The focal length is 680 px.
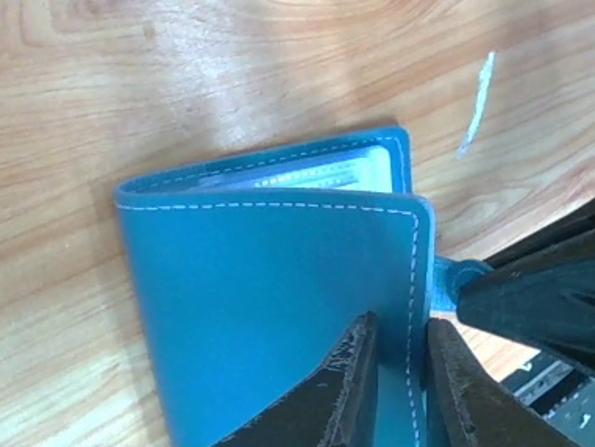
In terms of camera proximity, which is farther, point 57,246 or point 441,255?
point 441,255

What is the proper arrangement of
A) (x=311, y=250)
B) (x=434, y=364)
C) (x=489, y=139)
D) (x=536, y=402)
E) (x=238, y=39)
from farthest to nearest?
(x=536, y=402)
(x=489, y=139)
(x=238, y=39)
(x=311, y=250)
(x=434, y=364)

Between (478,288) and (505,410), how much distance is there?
0.10 metres

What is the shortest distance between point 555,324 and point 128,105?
0.12 meters

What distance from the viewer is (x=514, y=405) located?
0.09 metres

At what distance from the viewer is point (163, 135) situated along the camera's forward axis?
0.555 ft

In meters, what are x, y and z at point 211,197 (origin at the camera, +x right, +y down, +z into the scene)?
(-0.018, -0.006, 0.155)

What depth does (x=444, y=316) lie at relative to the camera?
234mm

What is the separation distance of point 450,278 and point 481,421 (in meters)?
0.12

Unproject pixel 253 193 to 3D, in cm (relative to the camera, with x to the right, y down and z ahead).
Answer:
(-0.9, -0.7, 15.2)

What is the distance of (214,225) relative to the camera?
0.511ft

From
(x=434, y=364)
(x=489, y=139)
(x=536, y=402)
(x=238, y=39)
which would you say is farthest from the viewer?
(x=536, y=402)

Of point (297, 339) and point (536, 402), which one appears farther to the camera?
point (536, 402)

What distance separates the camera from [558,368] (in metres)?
0.28

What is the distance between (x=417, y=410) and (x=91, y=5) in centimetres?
11.3

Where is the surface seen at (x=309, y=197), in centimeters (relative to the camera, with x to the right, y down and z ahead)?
(0.3, -0.5, 14.7)

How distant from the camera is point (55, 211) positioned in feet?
0.54

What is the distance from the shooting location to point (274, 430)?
85mm

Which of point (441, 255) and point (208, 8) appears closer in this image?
point (208, 8)

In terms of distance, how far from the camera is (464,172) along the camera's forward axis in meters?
0.21

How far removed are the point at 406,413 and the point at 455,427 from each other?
66 millimetres

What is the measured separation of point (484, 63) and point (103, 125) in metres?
0.11

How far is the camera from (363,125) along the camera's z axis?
7.59 inches
